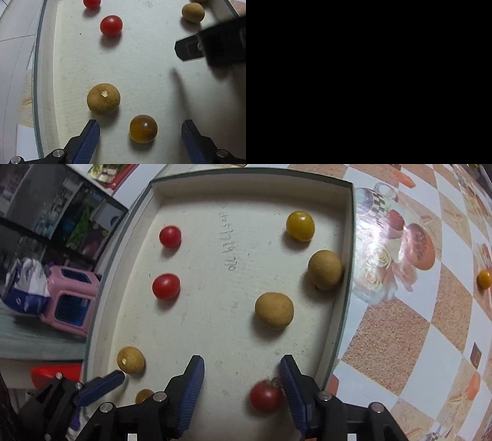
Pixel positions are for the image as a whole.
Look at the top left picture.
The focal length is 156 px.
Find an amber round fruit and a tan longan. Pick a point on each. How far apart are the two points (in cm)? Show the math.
Amber round fruit: at (143, 129), depth ≈ 11.3 cm
Tan longan: at (103, 98), depth ≈ 11.4 cm
Offset across the image ≈ 3.7 cm
Depth offset = 11.4 - 11.3 = 0.1 cm
Straight-line distance = √(offset across the image² + depth offset²) = √(3.7² + 0.1²) = 3.7 cm
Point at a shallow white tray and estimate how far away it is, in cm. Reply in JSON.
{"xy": [45, 35], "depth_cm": 14.1}
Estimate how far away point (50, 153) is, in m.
0.073
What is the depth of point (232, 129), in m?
0.131
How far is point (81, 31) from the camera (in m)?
0.163
